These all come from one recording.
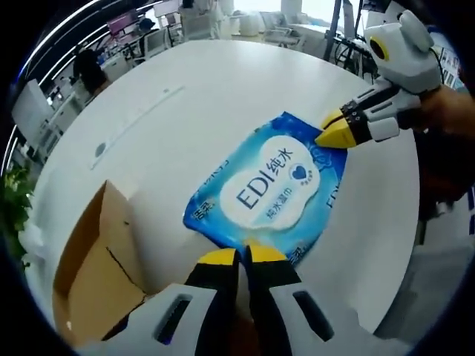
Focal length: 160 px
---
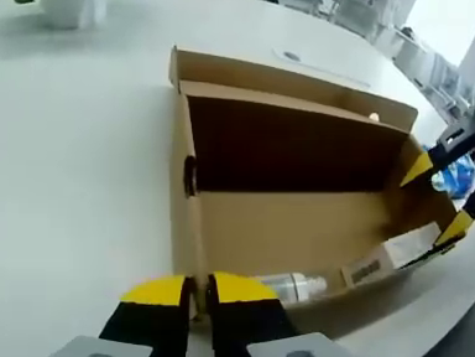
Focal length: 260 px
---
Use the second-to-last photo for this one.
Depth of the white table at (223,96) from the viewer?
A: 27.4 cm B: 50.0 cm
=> A
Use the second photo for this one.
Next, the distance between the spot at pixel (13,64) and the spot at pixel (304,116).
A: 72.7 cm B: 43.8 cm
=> B
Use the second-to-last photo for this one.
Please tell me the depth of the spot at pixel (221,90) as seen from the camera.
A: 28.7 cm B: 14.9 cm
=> A
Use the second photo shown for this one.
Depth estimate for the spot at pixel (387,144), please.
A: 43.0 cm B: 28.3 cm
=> B
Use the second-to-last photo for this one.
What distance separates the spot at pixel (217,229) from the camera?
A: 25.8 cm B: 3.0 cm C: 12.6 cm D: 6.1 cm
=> C
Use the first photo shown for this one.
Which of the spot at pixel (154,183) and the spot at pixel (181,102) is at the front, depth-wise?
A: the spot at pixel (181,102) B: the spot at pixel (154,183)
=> B
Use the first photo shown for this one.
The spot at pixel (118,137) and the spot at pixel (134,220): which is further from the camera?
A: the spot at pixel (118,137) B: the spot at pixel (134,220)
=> A
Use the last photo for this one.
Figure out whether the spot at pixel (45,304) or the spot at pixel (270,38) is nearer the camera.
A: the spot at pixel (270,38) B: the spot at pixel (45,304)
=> B
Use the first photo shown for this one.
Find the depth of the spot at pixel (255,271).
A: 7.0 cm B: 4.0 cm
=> A
